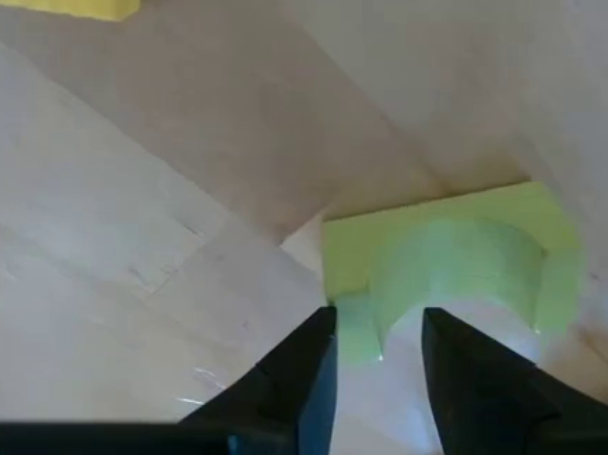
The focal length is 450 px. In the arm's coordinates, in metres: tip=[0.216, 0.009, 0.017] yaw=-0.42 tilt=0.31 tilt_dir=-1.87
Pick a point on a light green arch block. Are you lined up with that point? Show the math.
Light green arch block: at (453, 272)
Where the gripper would land: (383, 318)
Gap right in the picture ≈ 0.022 m
Gap up in the picture ≈ -0.003 m
Picture right, in the arm's axes = (cos(yaw), sin(yaw)) = (cos(-0.42), sin(-0.42)) = (0.913, -0.408)
Picture up, in the arm's axes = (-sin(yaw), cos(yaw)) = (0.408, 0.913)
Move = gap right * picture right + gap up * picture up = 0.022 * (0.913, -0.408) + (-0.003) * (0.408, 0.913) = (0.019, -0.012) m
Goal = tip + move = (0.216, 0.009) + (0.019, -0.012) = (0.235, -0.003) m
Length of the move = sqrt(0.019^2 + (-0.012)^2) = 0.022 m
Lined up (within 0.02 m)? 0.022 >= 0.02, so no
